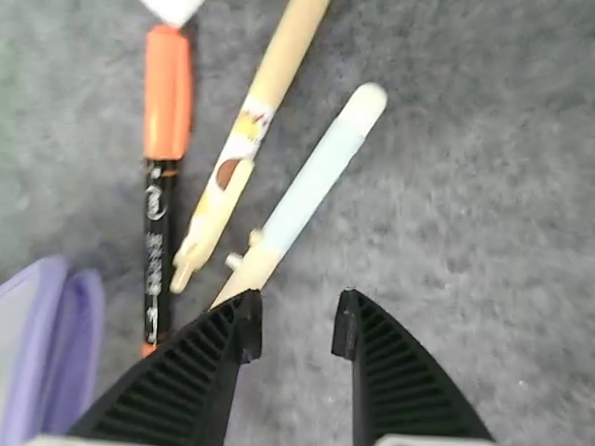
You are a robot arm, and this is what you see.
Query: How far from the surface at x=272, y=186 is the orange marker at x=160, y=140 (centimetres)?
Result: As the crow flies, the orange marker at x=160, y=140 to the surface at x=272, y=186 is 4.1 centimetres.
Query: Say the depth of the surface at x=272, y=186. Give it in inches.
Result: In this image, the depth of the surface at x=272, y=186 is roughly 6.6 inches.
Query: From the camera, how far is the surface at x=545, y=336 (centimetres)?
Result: From the viewpoint of this photo, the surface at x=545, y=336 is 17.4 centimetres away.
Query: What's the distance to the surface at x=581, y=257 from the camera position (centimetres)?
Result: The estimated depth of the surface at x=581, y=257 from the camera is 16.5 centimetres.
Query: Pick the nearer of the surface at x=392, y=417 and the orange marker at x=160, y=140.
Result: Of the surface at x=392, y=417 and the orange marker at x=160, y=140, the one in front from the camera's view is the surface at x=392, y=417.
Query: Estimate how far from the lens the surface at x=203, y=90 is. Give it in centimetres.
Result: The range from the camera to the surface at x=203, y=90 is 16.0 centimetres.
